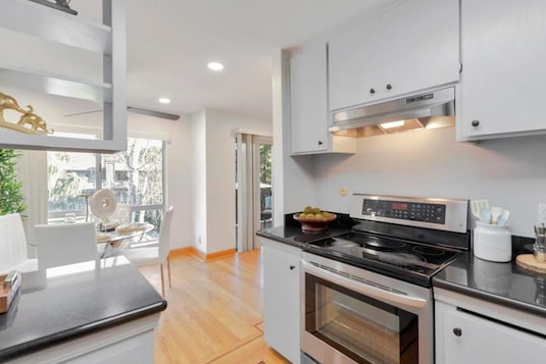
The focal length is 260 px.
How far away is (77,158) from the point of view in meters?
3.70

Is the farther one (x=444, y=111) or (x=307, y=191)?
(x=307, y=191)

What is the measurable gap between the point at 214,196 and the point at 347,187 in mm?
2591

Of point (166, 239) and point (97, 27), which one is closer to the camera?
point (97, 27)

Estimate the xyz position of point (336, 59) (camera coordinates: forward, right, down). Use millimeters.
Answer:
(1848, 463, -892)

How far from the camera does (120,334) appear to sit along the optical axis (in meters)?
0.94

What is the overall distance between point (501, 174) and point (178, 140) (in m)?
4.29

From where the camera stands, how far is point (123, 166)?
4172mm

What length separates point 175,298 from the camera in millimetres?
3004

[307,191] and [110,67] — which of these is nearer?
[110,67]

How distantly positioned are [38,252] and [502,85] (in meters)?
3.39

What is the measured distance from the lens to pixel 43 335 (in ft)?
2.65

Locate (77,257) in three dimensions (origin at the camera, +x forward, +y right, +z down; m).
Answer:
(2.44, -1.72, 0.66)

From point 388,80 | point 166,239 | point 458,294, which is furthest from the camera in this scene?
point 166,239

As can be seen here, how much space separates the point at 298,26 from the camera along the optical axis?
1813 mm

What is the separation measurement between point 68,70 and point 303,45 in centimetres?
232

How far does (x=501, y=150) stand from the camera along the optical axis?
139 cm

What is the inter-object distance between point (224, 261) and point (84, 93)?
3.37 m

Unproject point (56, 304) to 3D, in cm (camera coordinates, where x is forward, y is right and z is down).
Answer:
(100, -77, 43)

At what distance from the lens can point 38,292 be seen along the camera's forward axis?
110 centimetres

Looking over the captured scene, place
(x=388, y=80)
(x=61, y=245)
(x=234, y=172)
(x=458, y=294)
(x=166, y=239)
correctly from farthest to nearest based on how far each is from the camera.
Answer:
(x=234, y=172), (x=166, y=239), (x=61, y=245), (x=388, y=80), (x=458, y=294)

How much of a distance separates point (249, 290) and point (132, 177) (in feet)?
8.56

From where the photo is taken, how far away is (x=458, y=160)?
1.56 metres
